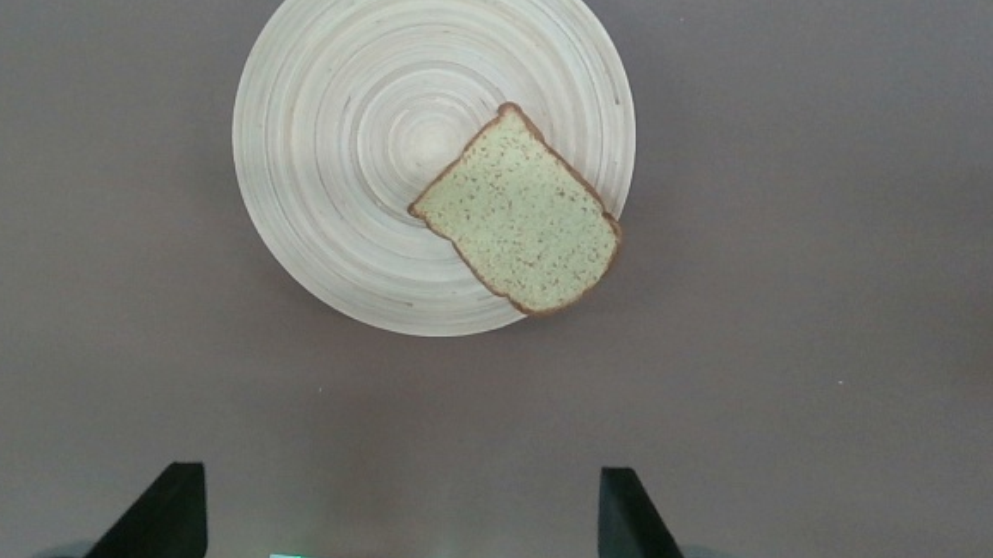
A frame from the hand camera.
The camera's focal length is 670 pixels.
Is the Euclidean distance from the gripper fingertips to the bread slice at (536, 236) at most 10 cm?
Answer:
No.
Does the plate at (395, 52) sit right of your fingertips?
Answer:
No.
Looking at the frame, which way is the bread slice from the plate at (395, 52), up or down?
Answer:
Down.
Would the gripper's fingertips be past the plate at (395, 52) after a 83 cm push forward?
Answer:
Yes.
